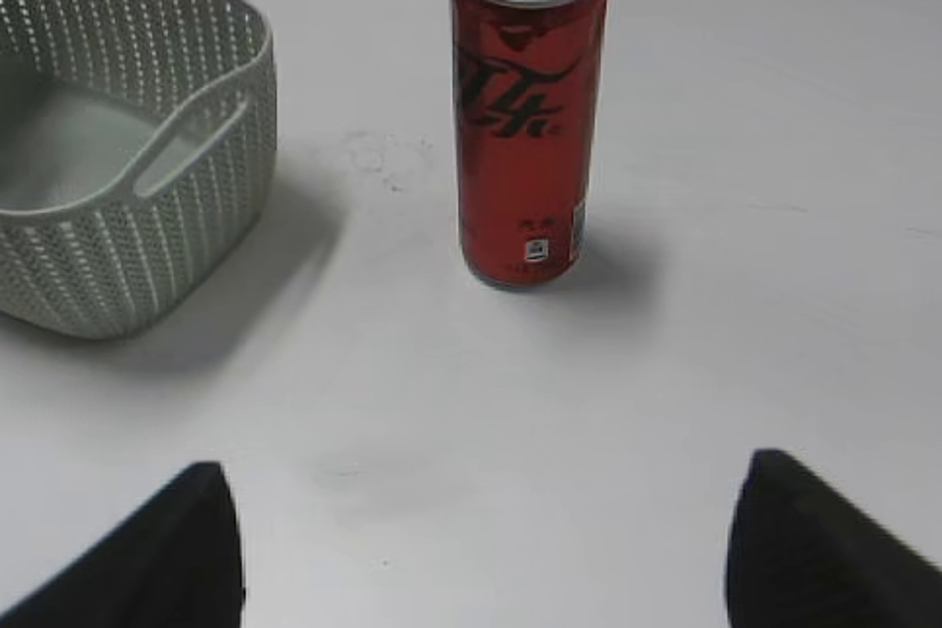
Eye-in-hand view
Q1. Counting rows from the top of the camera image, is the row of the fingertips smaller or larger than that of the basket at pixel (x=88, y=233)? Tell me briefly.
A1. The row number is larger for the fingertips.

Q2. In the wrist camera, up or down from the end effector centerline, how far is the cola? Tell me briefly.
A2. Approximately 6 millimetres up.

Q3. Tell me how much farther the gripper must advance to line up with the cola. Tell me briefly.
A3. Still 244 millimetres.

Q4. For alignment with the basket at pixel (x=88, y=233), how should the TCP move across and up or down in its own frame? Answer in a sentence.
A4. Move 141 millimetres left and 37 millimetres down.

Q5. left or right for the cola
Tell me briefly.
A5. Going by the photo, right.

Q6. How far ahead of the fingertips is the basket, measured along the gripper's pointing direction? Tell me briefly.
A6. 235 millimetres in the pointing direction.

